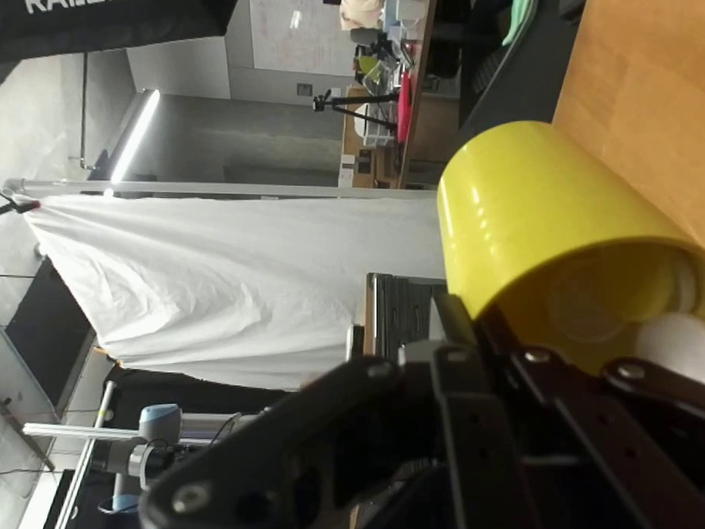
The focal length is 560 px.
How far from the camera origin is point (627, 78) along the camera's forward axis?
51.0 cm

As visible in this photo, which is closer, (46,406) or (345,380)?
(345,380)

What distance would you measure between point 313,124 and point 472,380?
682.7 cm

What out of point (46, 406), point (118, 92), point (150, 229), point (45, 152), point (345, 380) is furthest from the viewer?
point (118, 92)

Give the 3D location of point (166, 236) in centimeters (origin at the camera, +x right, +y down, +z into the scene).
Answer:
(-70.8, -10.6, 216.4)

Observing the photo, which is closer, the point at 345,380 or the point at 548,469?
the point at 548,469

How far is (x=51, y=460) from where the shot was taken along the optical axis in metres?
5.816

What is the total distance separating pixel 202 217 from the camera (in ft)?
6.697

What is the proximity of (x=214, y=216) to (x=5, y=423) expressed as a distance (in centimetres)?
428.1

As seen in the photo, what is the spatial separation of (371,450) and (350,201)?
1826mm

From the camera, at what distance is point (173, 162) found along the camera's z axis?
6.637 meters

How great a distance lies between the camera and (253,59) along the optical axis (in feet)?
20.777

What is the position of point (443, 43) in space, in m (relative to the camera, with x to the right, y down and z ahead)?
(0.478, -1.159, 2.959)

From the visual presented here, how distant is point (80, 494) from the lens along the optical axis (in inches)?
120.45

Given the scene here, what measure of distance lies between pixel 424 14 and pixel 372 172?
87.9cm

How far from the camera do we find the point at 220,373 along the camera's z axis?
276.1 cm

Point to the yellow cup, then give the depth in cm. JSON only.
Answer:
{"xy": [541, 200], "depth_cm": 15.6}

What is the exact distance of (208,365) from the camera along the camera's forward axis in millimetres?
2753
